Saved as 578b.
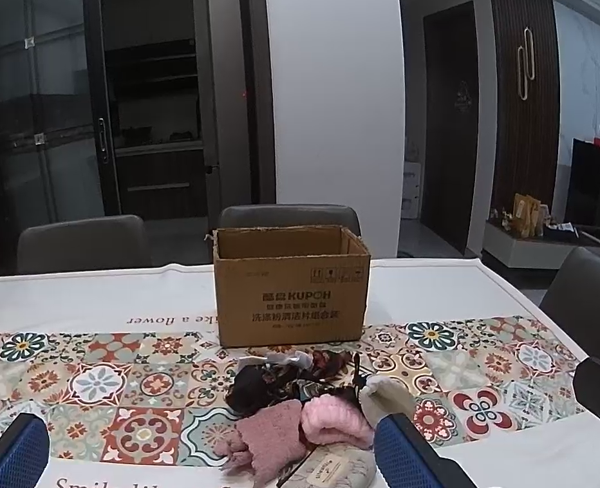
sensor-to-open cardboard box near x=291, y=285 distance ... 2 ft
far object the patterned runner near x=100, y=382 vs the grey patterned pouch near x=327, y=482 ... The patterned runner
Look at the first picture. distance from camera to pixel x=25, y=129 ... 5 ft
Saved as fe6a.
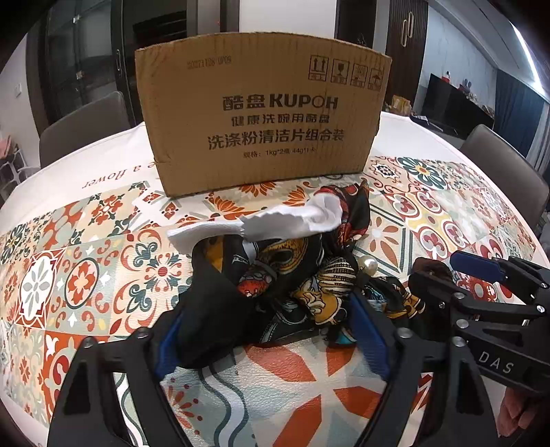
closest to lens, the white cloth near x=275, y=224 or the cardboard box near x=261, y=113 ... The white cloth
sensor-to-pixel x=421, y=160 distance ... 1 ft
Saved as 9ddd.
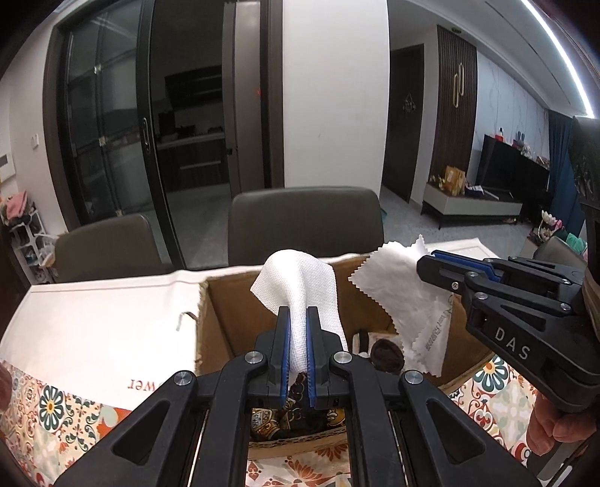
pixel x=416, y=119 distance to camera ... 7 ft
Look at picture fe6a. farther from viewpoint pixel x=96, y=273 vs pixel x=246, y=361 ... Pixel x=96, y=273
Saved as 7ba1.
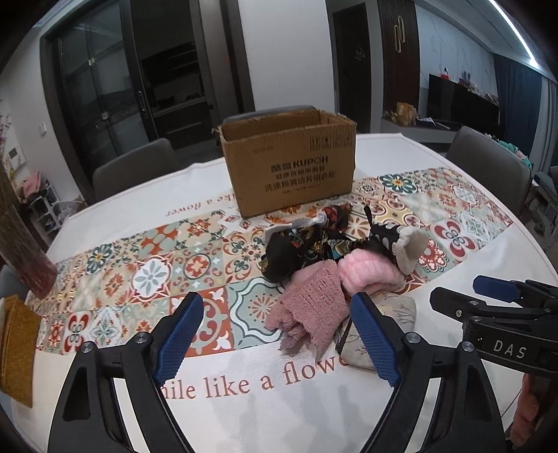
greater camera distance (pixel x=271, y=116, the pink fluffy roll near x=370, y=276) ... Pixel x=271, y=116
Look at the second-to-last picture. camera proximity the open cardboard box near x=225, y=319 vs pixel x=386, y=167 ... The open cardboard box near x=225, y=319
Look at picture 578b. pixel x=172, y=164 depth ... 11 ft
